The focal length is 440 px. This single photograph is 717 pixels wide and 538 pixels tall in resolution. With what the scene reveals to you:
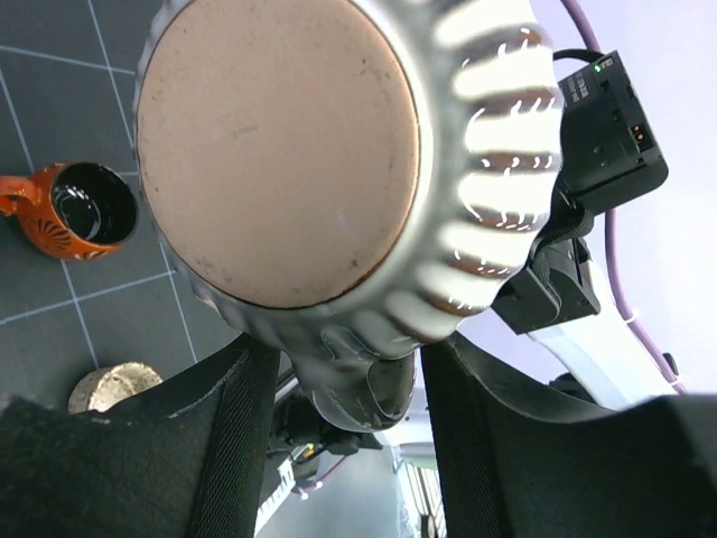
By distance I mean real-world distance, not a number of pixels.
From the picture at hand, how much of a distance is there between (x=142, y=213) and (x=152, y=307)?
9.8cm

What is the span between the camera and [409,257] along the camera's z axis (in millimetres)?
78

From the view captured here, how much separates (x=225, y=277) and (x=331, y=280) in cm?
2.3

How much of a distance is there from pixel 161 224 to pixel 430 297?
5.6cm

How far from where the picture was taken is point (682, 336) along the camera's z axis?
0.65 metres

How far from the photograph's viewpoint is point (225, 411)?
8.8cm

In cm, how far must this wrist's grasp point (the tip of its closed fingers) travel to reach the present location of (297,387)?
50.1

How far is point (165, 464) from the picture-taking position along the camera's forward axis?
60 millimetres

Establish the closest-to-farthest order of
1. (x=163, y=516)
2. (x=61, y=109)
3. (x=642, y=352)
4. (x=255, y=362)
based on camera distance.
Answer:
(x=163, y=516)
(x=255, y=362)
(x=642, y=352)
(x=61, y=109)

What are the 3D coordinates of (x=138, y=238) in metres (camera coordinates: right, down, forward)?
(-0.226, -0.034, 0.446)

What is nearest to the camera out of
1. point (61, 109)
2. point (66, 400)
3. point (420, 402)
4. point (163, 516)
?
point (163, 516)

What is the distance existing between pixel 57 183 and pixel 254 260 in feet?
1.15

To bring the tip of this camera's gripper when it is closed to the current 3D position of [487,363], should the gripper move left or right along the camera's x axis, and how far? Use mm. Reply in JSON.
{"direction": "right", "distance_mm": 33}

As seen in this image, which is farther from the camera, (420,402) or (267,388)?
(420,402)

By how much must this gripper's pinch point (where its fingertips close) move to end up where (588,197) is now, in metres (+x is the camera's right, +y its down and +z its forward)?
(0.128, -0.058, 0.088)

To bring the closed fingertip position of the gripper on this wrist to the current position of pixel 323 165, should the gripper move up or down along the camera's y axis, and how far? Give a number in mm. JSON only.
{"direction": "up", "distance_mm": 37}

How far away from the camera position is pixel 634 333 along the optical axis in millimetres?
345

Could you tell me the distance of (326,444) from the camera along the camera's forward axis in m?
0.54

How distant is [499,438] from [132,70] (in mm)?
538

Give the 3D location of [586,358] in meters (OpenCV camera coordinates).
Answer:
(0.170, 0.065, 0.328)

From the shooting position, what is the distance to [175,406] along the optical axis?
76 millimetres

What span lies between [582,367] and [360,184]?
32.5cm

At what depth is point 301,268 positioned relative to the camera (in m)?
0.08

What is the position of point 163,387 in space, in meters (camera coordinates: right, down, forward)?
(-0.040, 0.023, 0.089)

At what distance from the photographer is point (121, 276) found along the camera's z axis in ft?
1.39

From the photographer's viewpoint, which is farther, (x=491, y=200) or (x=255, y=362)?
(x=255, y=362)

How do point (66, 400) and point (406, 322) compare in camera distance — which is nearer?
point (406, 322)
